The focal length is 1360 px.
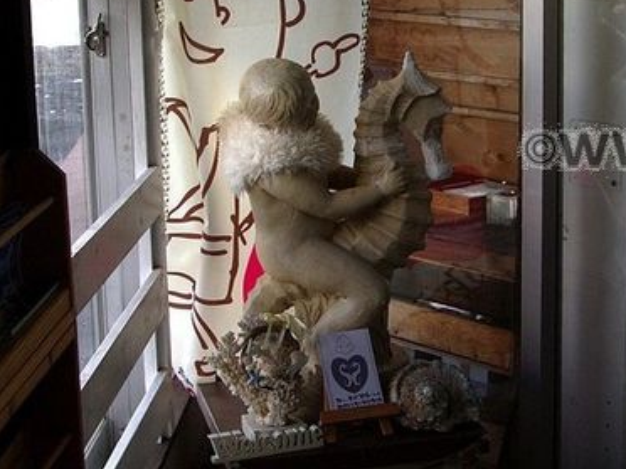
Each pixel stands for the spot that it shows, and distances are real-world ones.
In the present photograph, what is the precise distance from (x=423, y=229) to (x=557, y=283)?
39cm

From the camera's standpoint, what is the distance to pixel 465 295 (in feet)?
10.0

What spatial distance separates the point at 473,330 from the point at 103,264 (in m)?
0.92

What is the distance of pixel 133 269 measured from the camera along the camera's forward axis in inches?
120

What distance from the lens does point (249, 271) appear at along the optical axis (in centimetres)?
294

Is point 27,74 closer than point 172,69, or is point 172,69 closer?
point 27,74

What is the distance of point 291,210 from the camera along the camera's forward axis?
2696 millimetres

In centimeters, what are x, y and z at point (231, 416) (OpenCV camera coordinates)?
(-17, 37, 283)

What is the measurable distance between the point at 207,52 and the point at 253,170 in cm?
34

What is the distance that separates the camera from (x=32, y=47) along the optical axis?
2133 millimetres

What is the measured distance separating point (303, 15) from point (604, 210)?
75 cm

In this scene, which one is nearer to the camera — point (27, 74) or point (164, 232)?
point (27, 74)

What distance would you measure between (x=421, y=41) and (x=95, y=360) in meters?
0.97

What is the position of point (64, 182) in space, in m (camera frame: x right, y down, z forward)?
(-0.36, -0.08, 2.03)

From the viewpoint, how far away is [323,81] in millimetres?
2851

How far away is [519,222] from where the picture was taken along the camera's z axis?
9.55ft

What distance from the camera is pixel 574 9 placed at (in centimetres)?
276

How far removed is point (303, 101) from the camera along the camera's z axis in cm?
262

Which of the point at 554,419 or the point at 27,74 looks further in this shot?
the point at 554,419

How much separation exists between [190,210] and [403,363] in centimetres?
56

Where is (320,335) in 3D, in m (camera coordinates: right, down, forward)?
(0.02, 0.20, 2.69)
